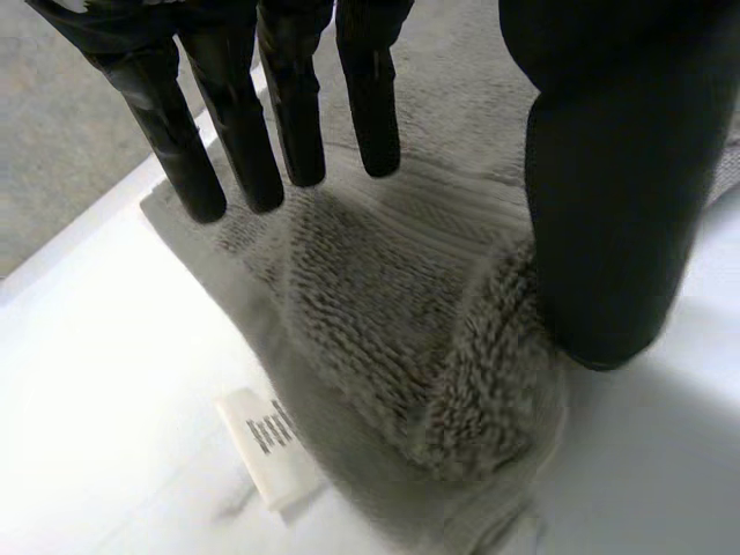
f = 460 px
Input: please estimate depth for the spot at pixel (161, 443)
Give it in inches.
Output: Maybe 6.4 inches.
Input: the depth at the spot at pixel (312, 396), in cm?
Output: The depth is 12.6 centimeters.
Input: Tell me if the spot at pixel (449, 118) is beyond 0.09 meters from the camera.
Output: yes
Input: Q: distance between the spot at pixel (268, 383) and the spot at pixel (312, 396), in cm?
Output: The distance is about 2.4 centimeters.
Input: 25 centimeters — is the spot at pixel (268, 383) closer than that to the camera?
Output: yes
